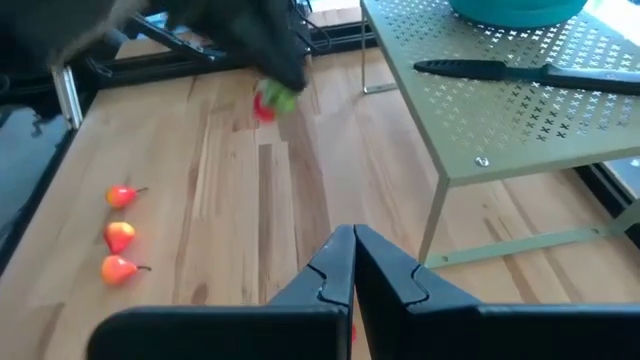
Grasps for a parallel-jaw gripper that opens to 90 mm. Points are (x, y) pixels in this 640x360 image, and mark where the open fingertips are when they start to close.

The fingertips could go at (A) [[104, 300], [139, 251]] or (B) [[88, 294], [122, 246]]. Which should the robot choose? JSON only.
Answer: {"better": "A", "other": "slips"}

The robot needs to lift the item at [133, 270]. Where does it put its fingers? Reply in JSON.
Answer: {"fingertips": [[103, 293], [138, 256]]}

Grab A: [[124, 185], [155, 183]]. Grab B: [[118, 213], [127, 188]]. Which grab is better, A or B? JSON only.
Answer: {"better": "B", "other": "misses"}

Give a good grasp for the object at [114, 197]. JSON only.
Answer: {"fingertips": [[101, 196], [146, 202]]}

